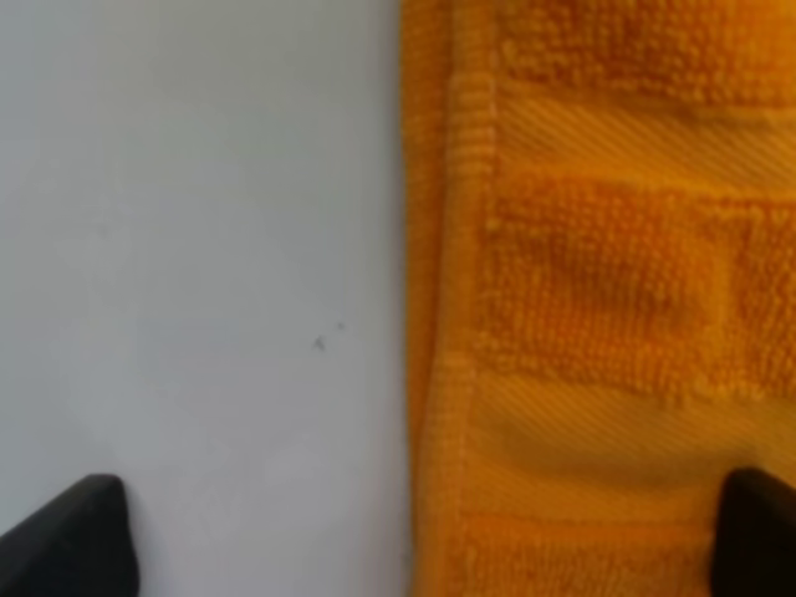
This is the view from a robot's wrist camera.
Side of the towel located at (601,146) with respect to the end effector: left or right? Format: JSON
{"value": "right"}
